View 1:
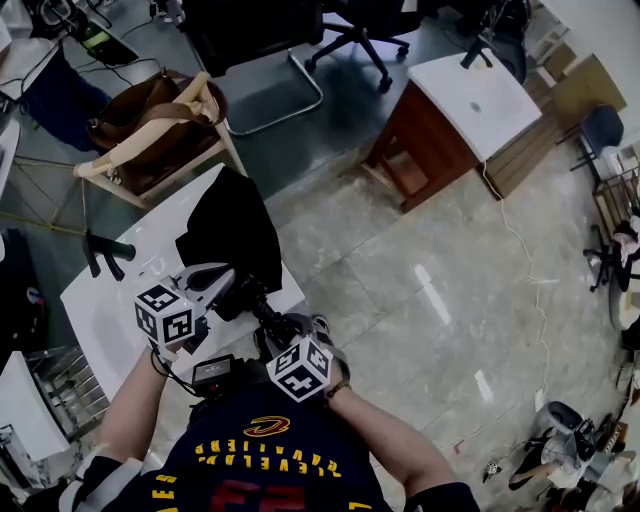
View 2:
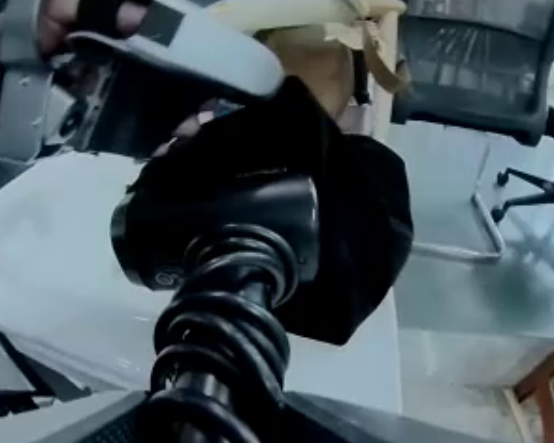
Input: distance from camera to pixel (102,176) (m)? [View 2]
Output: 0.458 metres
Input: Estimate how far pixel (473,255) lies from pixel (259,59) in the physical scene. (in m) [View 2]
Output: 1.025 metres
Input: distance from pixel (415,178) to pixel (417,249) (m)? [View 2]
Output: 0.520 metres
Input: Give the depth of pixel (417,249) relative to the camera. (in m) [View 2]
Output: 0.926 metres
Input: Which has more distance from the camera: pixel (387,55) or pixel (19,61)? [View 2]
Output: pixel (387,55)
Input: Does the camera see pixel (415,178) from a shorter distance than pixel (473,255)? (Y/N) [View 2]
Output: N
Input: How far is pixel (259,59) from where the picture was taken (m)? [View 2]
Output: 0.134 metres
